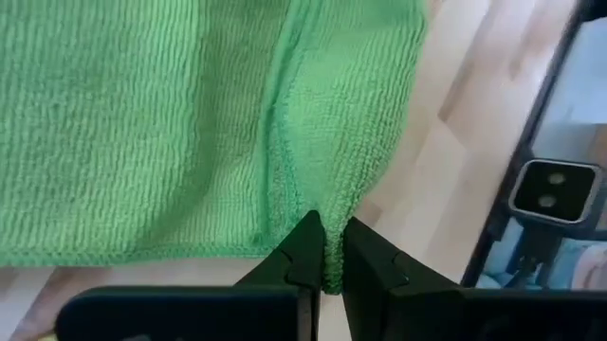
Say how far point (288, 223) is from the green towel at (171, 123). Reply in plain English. The real-world distance between point (288, 223) and the green towel at (171, 123) is approximately 2 inches.
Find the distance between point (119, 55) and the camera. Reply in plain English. The estimated depth of point (119, 55) from the camera is 4 inches.
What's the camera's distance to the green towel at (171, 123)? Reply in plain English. Relative to the camera, the green towel at (171, 123) sits at a depth of 4 inches.
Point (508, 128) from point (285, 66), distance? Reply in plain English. The segment joining point (508, 128) and point (285, 66) has a length of 8 inches.
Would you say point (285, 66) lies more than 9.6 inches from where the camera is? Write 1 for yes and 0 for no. 0
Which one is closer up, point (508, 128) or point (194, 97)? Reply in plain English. Comparing point (508, 128) with point (194, 97), the nearer to the camera is point (194, 97).
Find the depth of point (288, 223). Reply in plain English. Seen from the camera, point (288, 223) lies at a depth of 5 inches.
